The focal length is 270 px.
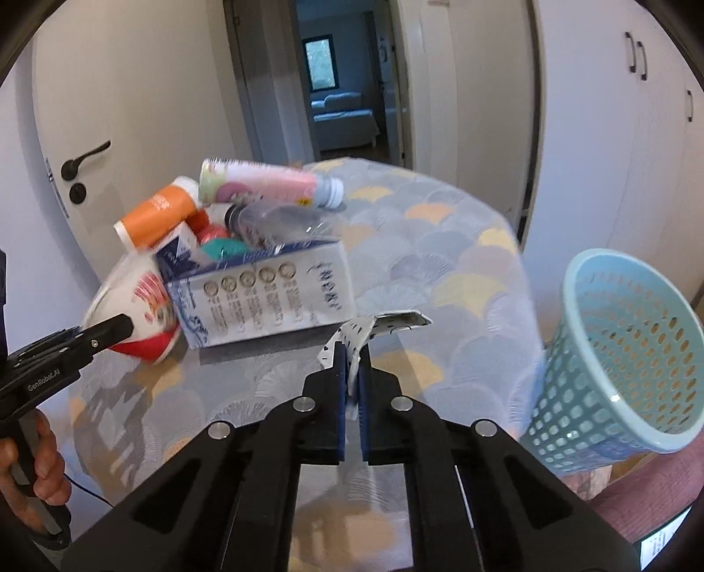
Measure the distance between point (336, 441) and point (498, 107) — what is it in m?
0.80

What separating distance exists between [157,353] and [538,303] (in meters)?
0.91

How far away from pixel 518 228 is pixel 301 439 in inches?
27.09

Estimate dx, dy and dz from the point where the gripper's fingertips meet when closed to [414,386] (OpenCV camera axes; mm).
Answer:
(38, 25, 27)

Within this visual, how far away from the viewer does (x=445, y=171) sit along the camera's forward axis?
1.03 metres

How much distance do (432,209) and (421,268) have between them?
11.2cm

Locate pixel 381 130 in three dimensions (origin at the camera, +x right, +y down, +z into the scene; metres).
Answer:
(0.435, -2.305, 3.530)

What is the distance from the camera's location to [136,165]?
0.53 meters

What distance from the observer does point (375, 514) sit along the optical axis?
0.334 feet

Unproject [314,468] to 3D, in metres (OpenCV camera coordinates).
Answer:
(-0.021, 0.101, 0.125)

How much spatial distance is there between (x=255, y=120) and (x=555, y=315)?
2.50 meters

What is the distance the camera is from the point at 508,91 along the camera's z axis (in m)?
0.45

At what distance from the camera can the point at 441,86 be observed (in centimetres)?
79.1

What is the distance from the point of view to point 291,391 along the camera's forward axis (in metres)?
0.17

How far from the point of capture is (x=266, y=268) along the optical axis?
0.556 ft

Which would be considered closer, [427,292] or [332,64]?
[427,292]

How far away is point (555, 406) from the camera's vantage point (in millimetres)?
204

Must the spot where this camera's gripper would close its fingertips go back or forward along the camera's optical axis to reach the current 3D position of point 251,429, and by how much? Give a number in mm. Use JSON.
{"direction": "back", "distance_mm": 58}

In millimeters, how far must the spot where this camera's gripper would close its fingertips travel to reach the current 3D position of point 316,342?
68

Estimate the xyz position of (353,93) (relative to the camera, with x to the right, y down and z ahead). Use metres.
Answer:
(0.037, -3.257, 3.773)

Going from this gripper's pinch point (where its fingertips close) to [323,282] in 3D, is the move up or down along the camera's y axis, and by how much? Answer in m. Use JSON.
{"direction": "up", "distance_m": 0.039}

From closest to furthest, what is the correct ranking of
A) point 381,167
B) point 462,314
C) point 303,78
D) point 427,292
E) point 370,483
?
point 370,483, point 462,314, point 427,292, point 381,167, point 303,78

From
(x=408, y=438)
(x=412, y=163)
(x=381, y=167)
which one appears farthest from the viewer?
(x=412, y=163)

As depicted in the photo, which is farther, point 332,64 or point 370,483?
point 332,64

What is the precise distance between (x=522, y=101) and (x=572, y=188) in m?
0.23

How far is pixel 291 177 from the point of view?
0.927 ft
